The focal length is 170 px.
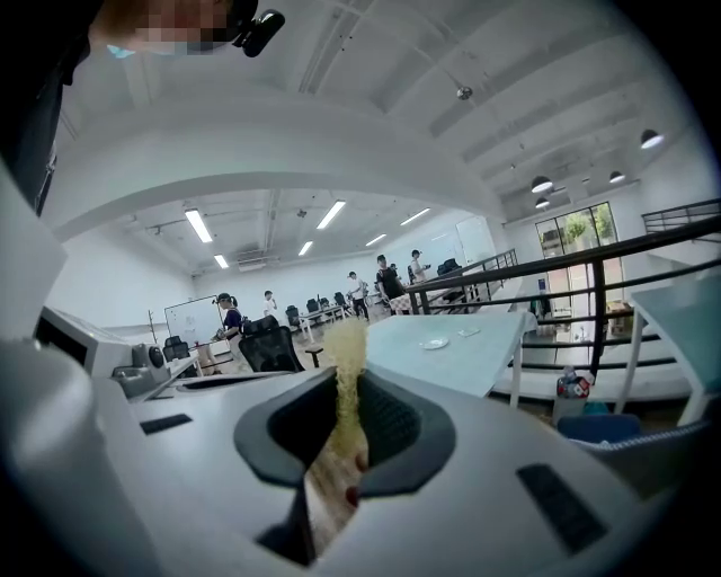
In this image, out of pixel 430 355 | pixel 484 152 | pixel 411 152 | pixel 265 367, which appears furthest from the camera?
pixel 484 152

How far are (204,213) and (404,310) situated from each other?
4.37 meters

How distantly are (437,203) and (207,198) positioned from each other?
4.02 metres

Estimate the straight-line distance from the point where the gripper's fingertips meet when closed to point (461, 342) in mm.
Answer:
866

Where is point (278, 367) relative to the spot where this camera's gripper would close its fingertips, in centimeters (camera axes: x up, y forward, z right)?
(-76.3, 145.0, -72.3)

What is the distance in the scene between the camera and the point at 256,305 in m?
5.29

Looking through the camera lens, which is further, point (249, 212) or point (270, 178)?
point (249, 212)

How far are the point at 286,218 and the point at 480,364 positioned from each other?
4815mm

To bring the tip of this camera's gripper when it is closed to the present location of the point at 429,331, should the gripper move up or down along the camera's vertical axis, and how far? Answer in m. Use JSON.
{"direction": "down", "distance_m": 0.231}

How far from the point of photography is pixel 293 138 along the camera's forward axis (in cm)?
118.7

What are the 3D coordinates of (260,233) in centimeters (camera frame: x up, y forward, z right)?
(157.6, 453.8, -264.5)

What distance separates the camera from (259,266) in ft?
17.38

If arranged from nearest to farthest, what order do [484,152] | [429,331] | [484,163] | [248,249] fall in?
[429,331] < [484,152] < [484,163] < [248,249]

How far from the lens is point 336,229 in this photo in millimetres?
5442

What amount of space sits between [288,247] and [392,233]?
142.04 inches

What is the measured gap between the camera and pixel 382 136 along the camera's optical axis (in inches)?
70.27

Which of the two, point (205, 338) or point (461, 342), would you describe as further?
point (205, 338)

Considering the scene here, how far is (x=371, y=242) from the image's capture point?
5.79 metres

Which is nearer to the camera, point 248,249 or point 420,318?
point 420,318

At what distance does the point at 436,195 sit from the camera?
85.48 inches

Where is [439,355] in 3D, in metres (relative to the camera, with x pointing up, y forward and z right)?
(-0.310, 0.691, 0.403)

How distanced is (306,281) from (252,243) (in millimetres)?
2190

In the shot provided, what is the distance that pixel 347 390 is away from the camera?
0.299ft

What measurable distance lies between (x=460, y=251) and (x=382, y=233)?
253.7cm

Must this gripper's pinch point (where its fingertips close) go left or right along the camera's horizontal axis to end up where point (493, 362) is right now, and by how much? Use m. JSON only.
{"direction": "right", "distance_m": 0.534}

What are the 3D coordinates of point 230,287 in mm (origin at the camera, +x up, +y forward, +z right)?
(-15, 4993, -4021)

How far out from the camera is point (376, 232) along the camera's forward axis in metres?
5.59
